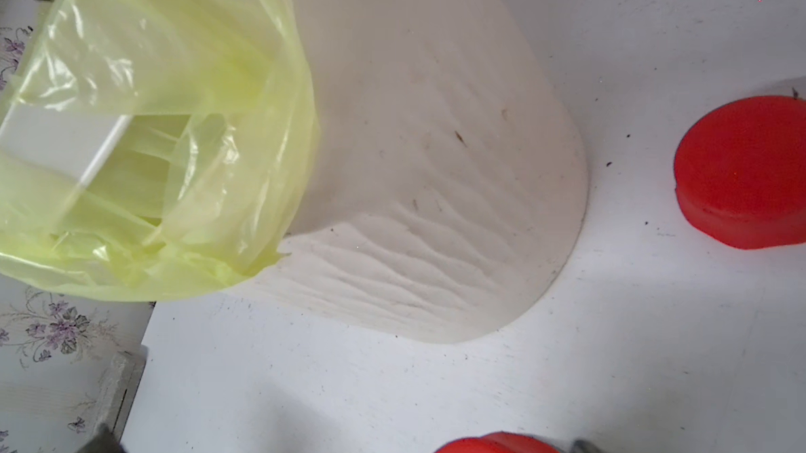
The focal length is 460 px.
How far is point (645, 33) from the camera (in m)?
0.32
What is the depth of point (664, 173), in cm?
28.0
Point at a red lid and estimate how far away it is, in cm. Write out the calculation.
Pixel: (767, 159)
Opposite edges: (759, 96), (776, 244)
Span in pixels = √((776 − 759)² + (244 − 96)²) = 149 px
True span ≈ 7.0 cm
Distance = focal length × true span / span in pixels = 460 × 7.0 / 149 = 21.6 cm
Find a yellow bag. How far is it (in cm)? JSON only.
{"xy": [165, 53], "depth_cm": 12.0}
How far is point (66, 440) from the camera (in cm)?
74.4
